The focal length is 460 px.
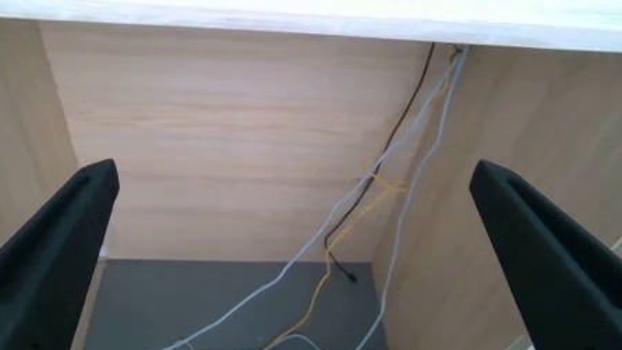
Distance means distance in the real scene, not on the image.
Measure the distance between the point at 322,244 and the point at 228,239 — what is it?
0.253 m

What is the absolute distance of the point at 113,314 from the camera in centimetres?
112.6

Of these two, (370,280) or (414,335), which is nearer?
(414,335)

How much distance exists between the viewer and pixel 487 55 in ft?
2.681

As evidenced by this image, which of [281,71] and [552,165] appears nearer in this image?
[552,165]

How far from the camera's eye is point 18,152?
2.309 ft

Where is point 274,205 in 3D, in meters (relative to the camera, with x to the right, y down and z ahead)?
(-0.092, 0.076, 1.154)

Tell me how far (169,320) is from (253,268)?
0.851 ft

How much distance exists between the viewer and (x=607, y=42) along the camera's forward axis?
31.4 cm

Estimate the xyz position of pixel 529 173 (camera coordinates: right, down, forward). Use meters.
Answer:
(0.306, -0.001, 0.709)

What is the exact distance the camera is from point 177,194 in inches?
43.28

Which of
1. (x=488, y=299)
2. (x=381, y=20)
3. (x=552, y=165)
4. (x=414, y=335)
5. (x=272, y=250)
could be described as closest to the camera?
(x=381, y=20)

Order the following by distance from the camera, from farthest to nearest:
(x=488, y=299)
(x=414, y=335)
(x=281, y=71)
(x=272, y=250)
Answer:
(x=272, y=250)
(x=414, y=335)
(x=281, y=71)
(x=488, y=299)

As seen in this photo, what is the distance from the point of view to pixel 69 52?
0.824m

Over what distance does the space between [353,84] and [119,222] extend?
0.671m

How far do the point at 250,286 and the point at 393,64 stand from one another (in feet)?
2.211

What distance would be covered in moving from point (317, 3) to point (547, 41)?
5.64 inches

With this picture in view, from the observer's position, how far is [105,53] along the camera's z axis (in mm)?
834

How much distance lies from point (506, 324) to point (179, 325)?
74.7 cm

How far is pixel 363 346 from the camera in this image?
1180 millimetres

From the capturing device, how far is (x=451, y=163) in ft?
3.027

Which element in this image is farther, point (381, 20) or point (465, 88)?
point (465, 88)

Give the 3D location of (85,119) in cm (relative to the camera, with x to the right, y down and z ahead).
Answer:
(-45.6, -11.3, 92.5)
